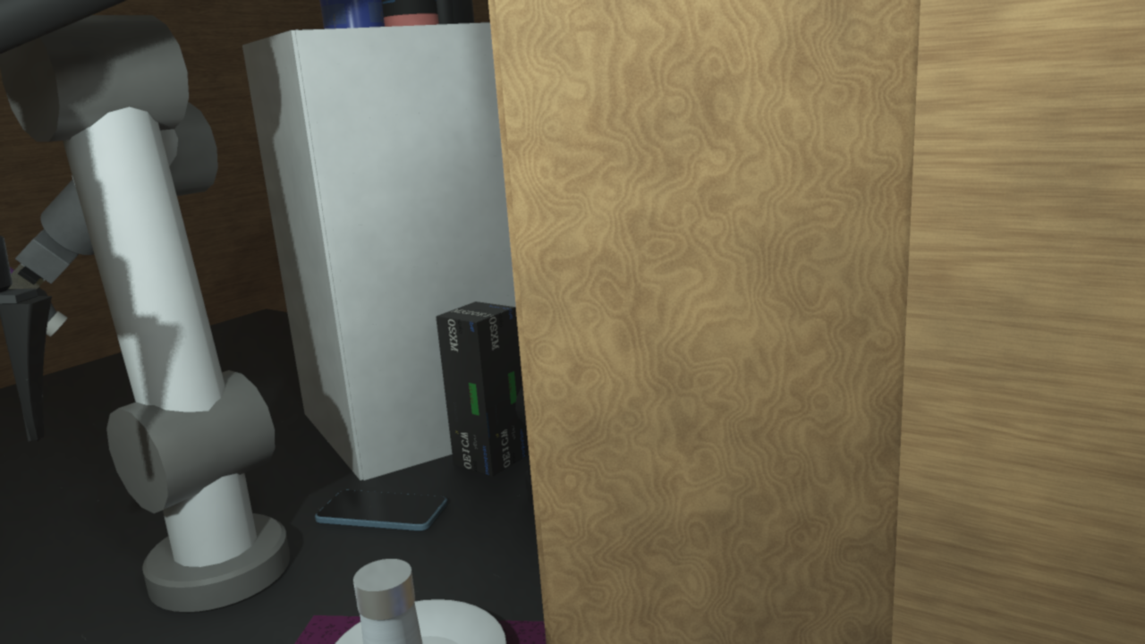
Input: camera to the box @ (482, 385) distance pls
No need to be exact.
Output: 103 cm
Input: Tell me how far into the scene the phone @ (382, 510) sits, measured from the camera. No need to be exact.
Output: 99 cm
Input: Do you think the point at (521, 288) or the point at (470, 67) is closer to the camera?
Output: the point at (521, 288)
Input: How far away from the viewer does the point at (467, 421) sit? No need to be exact.
Output: 107 cm
Input: depth of the point at (980, 602)
No need to be exact.
Output: 46 cm
Input: Any idea how far the box @ (482, 385) is from the point at (980, 602)? No need to be exact.
Output: 66 cm
Input: In this picture, how far from the camera is the point at (716, 148)? No need to be exact.
Output: 43 cm
Input: Please determine whether the point at (134, 310) is closer to the camera than the point at (396, 356).
Output: yep
